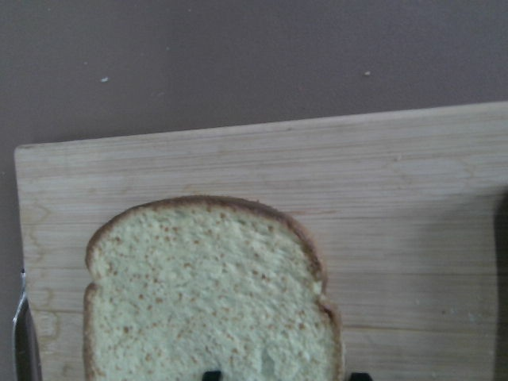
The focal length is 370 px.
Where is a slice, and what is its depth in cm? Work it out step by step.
Position in the image: (209, 283)
Endpoints: (87, 288), (324, 288)
Size in the image = 324 - 87 = 237 px
Physical size ~ 10.4 cm
Depth = focal length * physical size / size in the image = 370 * 10.4 / 237 = 16.2 cm
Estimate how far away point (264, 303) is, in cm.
14.3
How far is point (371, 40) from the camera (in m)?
0.163
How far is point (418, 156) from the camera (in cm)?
14.3
